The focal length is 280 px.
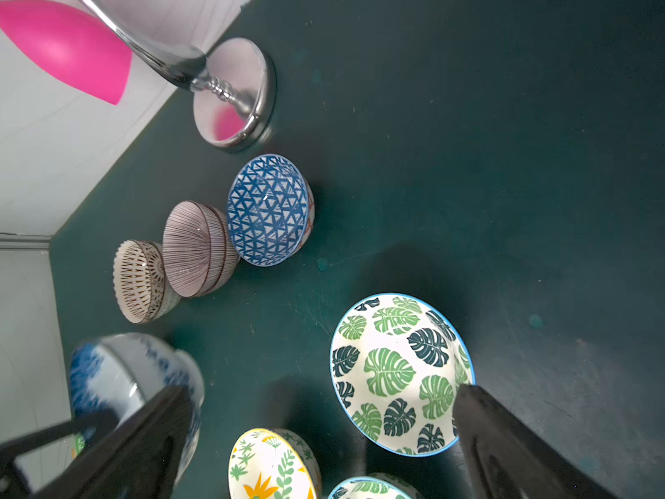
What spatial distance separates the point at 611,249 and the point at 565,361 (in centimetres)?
8.9

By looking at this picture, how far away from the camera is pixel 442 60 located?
0.288m

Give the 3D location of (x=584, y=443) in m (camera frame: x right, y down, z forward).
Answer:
(0.194, 0.141, 0.236)

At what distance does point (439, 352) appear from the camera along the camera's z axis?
268 mm

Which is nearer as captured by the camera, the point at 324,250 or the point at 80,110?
the point at 324,250

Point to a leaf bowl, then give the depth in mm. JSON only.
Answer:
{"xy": [396, 371], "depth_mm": 286}

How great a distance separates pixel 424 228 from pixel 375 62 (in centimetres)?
18.3

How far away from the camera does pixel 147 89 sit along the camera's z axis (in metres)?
0.473

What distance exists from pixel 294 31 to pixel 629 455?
508 millimetres

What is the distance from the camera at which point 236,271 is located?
39.1 cm

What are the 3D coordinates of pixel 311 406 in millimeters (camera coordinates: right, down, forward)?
(-26, 174, 334)

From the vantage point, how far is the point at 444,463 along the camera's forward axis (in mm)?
275

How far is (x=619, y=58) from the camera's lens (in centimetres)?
23.7

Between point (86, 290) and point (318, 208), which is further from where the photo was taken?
point (86, 290)

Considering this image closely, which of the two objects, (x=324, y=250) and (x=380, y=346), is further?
(x=324, y=250)

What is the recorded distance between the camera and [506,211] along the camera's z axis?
262mm

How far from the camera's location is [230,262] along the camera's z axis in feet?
1.162

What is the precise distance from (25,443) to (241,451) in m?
0.204
